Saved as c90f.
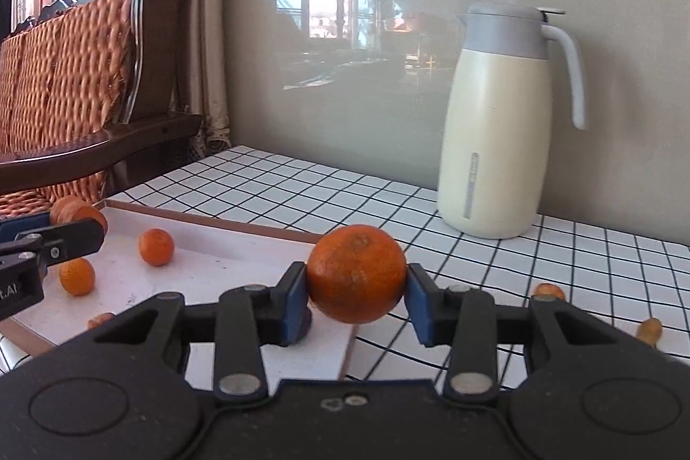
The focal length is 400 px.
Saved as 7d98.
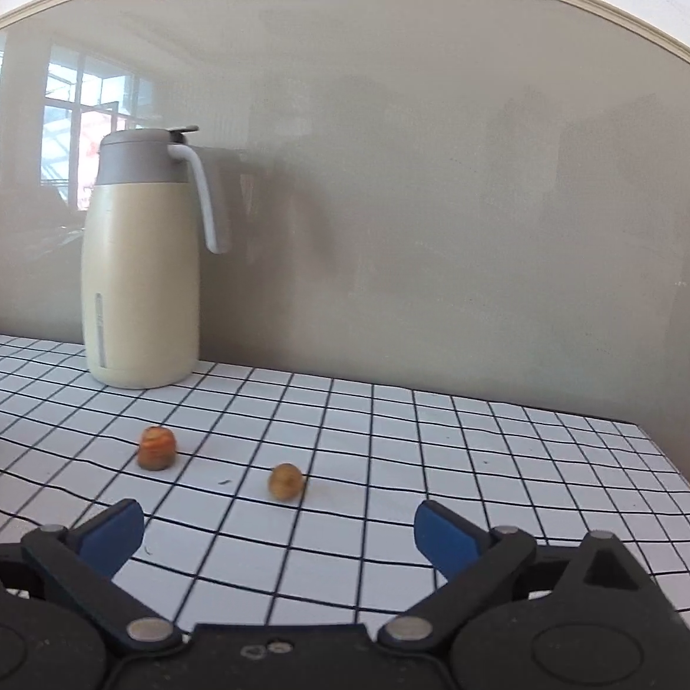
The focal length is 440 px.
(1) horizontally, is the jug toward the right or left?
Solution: left
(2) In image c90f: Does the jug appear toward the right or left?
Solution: right
